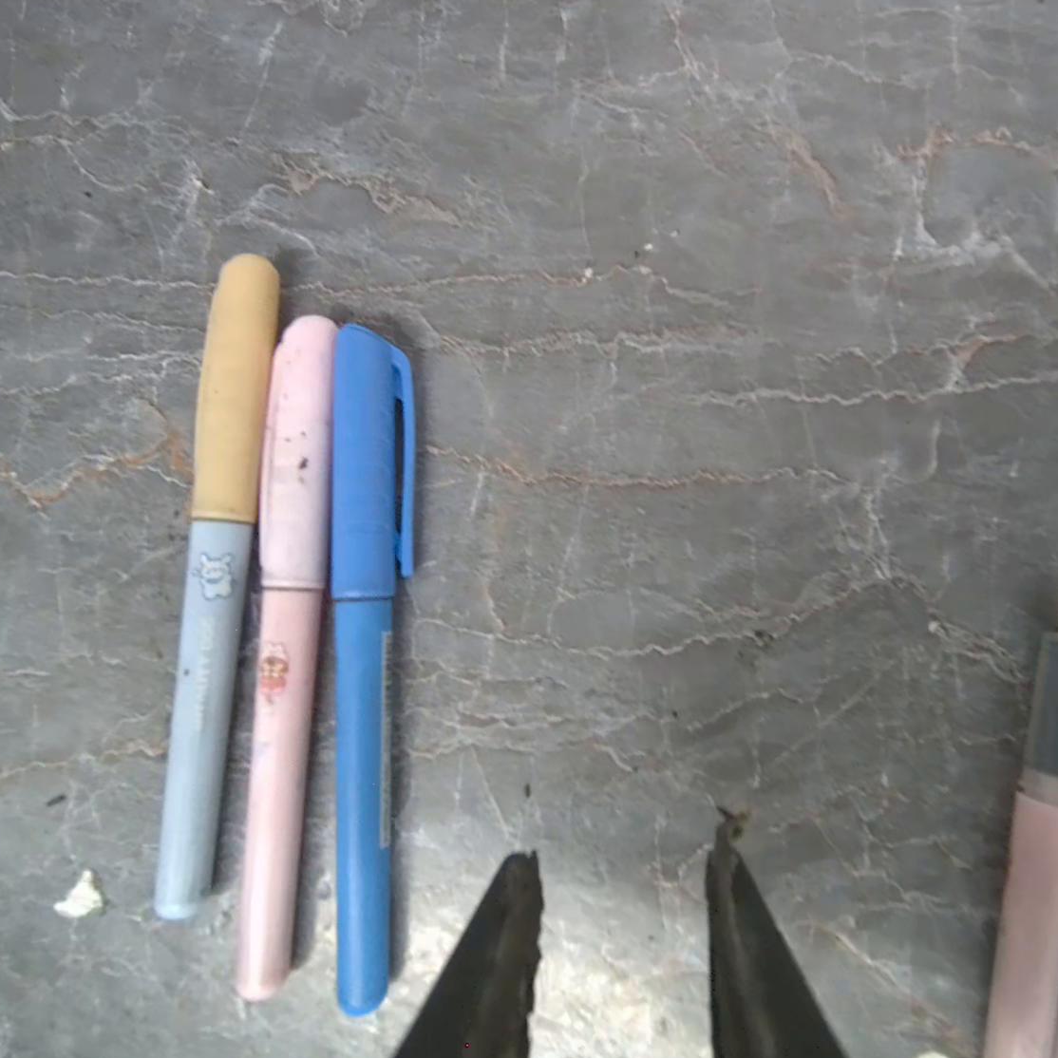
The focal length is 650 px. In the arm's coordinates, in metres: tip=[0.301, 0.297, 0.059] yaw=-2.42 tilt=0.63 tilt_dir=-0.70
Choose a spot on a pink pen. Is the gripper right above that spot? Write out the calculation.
Pink pen: pixel (298, 425)
Where the gripper would land: (631, 807)
Gap right in the picture ≈ -0.072 m
Gap up in the picture ≈ 0.078 m
Picture right, in the arm's axes = (cos(yaw), sin(yaw)) = (cos(-2.42), sin(-2.42)) = (-0.751, -0.661)
Picture up, in the arm's axes = (-sin(yaw), cos(yaw)) = (0.661, -0.751)
Move = gap right * picture right + gap up * picture up = -0.072 * (-0.751, -0.661) + 0.078 * (0.661, -0.751) = (0.106, -0.011) m
Goal = tip + move = (0.301, 0.297) + (0.106, -0.011) = (0.407, 0.286) m
Distance to move = sqrt(0.106^2 + (-0.011)^2) = 0.107 m
Lined up (within 0.02 m)? 0.107 >= 0.02, so no
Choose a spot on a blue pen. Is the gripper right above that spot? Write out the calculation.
Blue pen: pixel (374, 517)
Where the gripper would land: (631, 807)
Gap right in the picture ≈ -0.055 m
Gap up in the picture ≈ 0.059 m
Picture right, in the arm's axes = (cos(yaw), sin(yaw)) = (cos(-2.42), sin(-2.42)) = (-0.751, -0.661)
Picture up, in the arm's axes = (-sin(yaw), cos(yaw)) = (0.661, -0.751)
Move = gap right * picture right + gap up * picture up = -0.055 * (-0.751, -0.661) + 0.059 * (0.661, -0.751) = (0.080, -0.008) m
Goal = tip + move = (0.301, 0.297) + (0.080, -0.008) = (0.381, 0.289) m
Distance to move = sqrt(0.080^2 + (-0.008)^2) = 0.080 m
Lined up (within 0.02 m)? 0.080 >= 0.02, so no
